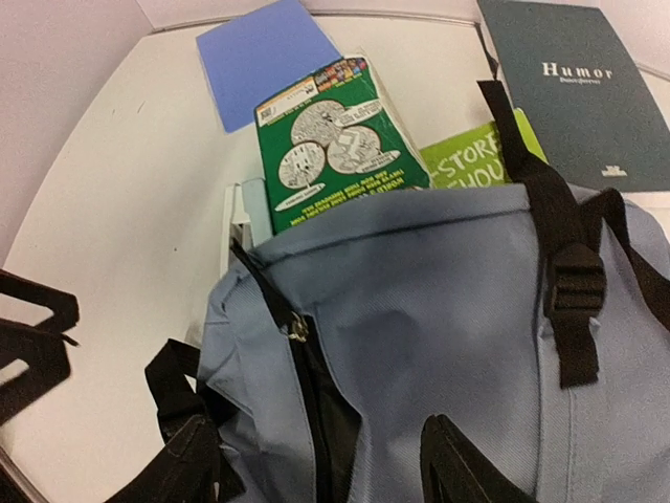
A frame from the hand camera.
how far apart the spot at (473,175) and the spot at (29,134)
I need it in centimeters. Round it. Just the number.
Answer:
63
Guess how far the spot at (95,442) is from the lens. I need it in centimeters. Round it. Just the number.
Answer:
27
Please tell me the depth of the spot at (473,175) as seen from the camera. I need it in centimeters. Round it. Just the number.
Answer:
26
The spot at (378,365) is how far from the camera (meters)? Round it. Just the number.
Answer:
0.17
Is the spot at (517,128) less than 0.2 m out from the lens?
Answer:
Nope.
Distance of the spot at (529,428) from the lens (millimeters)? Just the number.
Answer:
147
